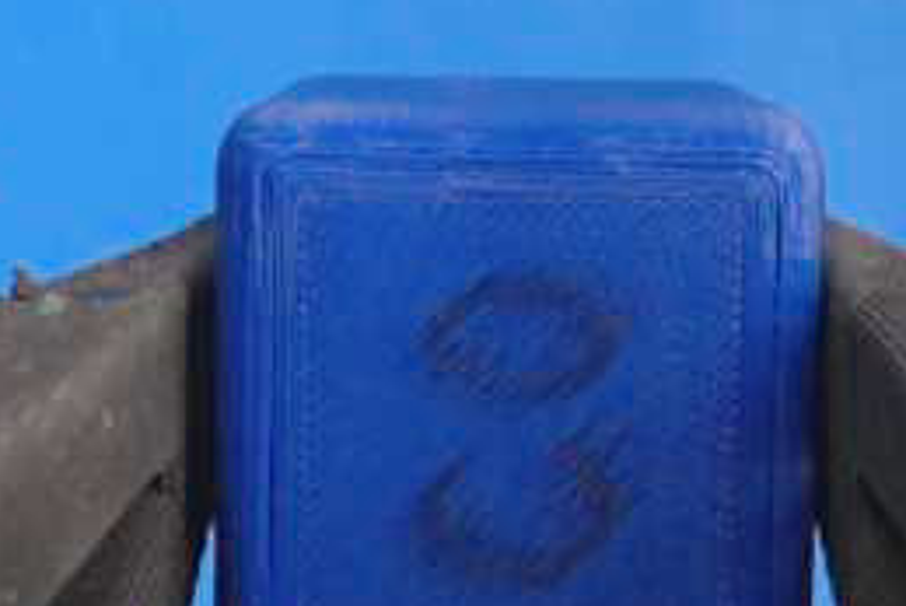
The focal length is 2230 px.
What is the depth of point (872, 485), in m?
0.133
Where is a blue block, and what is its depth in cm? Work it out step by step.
Location: (522, 401)
Endpoints: (215, 401), (813, 401)
Size in the image = 813 - 215 = 598 px
Real size ≈ 3.8 cm
Depth = focal length × real size / size in the image = 2230 × 3.8 / 598 = 14.2 cm
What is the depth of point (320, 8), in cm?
34.6
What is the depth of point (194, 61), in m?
0.347
